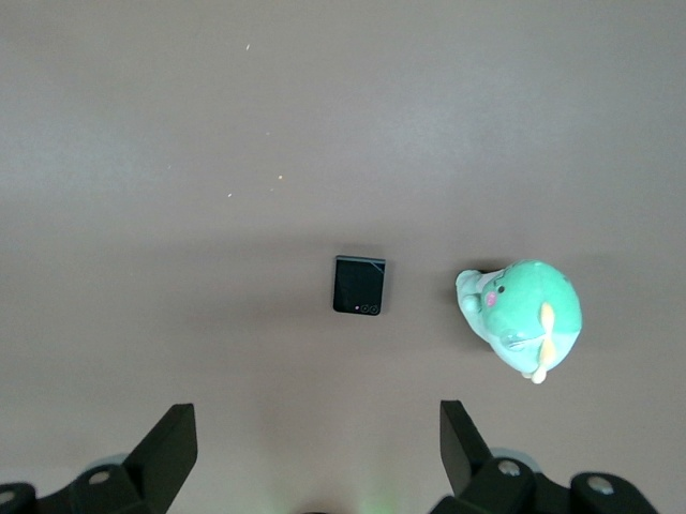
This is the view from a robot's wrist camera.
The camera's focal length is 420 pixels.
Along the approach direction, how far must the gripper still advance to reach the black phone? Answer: 44.1 cm
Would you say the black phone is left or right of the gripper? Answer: right
